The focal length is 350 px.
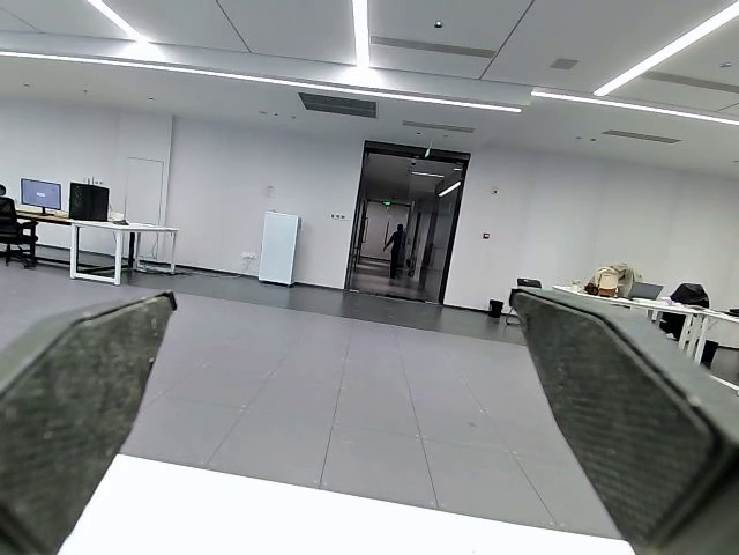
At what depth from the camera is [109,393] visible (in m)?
0.070

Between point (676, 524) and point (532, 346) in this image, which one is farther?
point (532, 346)

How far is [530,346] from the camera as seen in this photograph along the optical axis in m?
0.088

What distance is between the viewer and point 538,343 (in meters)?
0.084

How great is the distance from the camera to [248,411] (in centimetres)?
206.7

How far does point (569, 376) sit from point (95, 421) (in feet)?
0.307

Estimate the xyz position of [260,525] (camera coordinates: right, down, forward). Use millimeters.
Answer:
(-107, 254, 375)

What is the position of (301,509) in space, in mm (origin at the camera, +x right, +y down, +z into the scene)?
(-68, 255, 403)

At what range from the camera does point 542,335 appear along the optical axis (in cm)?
8.2

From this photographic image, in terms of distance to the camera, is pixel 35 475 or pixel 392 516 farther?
pixel 392 516

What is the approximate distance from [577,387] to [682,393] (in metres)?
0.022

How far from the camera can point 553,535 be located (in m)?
0.416

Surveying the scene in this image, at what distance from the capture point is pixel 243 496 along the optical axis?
1.334 ft

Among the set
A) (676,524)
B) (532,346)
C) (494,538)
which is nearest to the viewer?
(676,524)

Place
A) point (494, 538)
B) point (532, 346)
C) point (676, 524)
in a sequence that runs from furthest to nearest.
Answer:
point (494, 538), point (532, 346), point (676, 524)

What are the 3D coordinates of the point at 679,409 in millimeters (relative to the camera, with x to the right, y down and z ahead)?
(45, 17, 49)

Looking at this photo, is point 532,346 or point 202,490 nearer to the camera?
point 532,346

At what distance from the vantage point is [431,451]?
1922 millimetres

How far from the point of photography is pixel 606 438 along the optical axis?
0.063 meters

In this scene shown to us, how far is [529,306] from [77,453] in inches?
3.84

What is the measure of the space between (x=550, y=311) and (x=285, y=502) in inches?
16.98

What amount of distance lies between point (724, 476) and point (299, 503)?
44.8 centimetres
